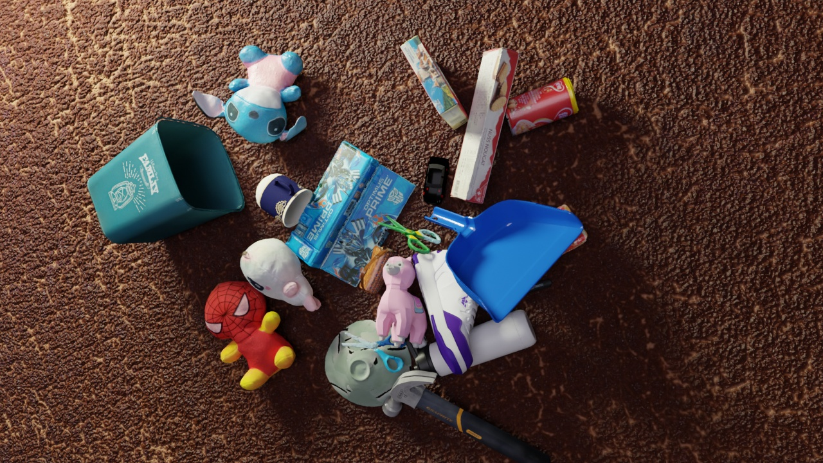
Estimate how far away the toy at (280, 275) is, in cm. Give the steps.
Edge pixels: (250, 245), (313, 311)
Physical size ~ 17.7 cm
Size in pixels = sqrt((313 - 250)**2 + (311 - 245)**2) = 91 px
Focal length ~ 590 px
Distance = focal length * physical size / size in pixels = 590 * 17.7 / 91 = 114.8 cm
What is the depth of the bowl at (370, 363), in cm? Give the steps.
Edge pixels: (332, 340), (395, 382)
Physical size ~ 14.5 cm
Size in pixels = sqrt((395 - 332)**2 + (382 - 340)**2) = 76 px
Distance = focal length * physical size / size in pixels = 590 * 14.5 / 76 = 112.6 cm
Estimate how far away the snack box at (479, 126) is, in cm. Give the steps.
Edge pixels: (502, 47), (466, 201)
Physical size ~ 28.5 cm
Size in pixels = sqrt((502 - 466)**2 + (201 - 47)**2) = 158 px
Distance = focal length * physical size / size in pixels = 590 * 28.5 / 158 = 106.4 cm
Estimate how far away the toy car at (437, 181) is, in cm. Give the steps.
Edge pixels: (438, 157), (432, 204)
Physical size ~ 9.1 cm
Size in pixels = sqrt((438 - 432)**2 + (204 - 157)**2) = 47 px
Distance = focal length * physical size / size in pixels = 590 * 9.1 / 47 = 114.2 cm
